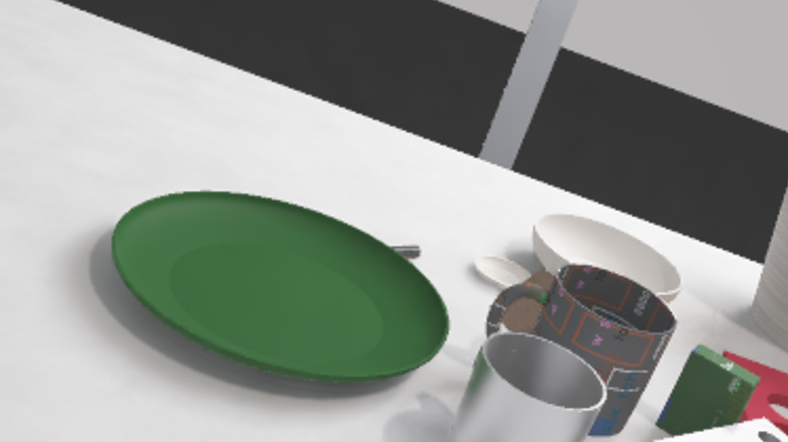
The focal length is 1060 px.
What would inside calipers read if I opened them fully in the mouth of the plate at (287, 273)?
22.1cm
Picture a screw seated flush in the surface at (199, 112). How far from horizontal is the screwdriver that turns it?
90 degrees
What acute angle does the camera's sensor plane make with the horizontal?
68 degrees
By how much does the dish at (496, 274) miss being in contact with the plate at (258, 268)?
8.5cm
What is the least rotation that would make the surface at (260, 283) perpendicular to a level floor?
90 degrees
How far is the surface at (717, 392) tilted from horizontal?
90 degrees
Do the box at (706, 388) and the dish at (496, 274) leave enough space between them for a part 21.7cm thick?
no
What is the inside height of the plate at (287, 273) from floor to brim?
2.0cm
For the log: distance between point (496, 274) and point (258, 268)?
21.5cm
